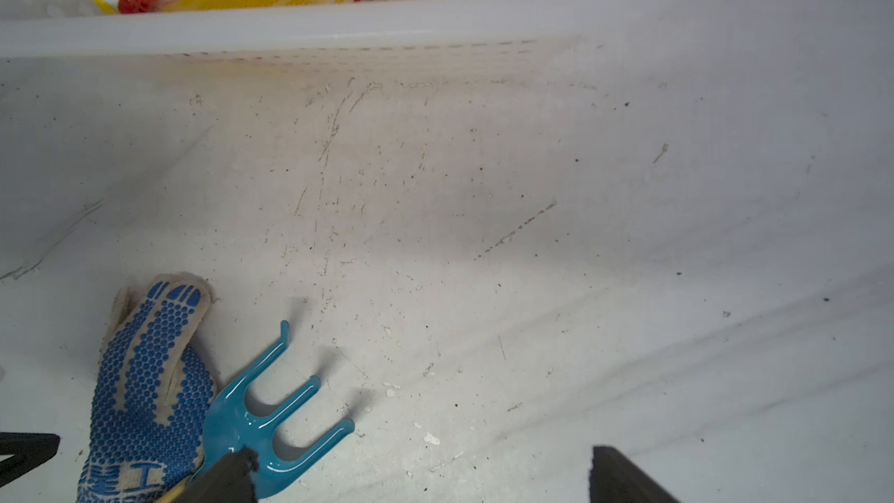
alignment move for the white basket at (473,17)? Answer: 1.8 cm to the right, 10.5 cm up.
How far forward, along the gripper's axis, is the white basket from the tips of the jaws? Answer: 7.7 cm.
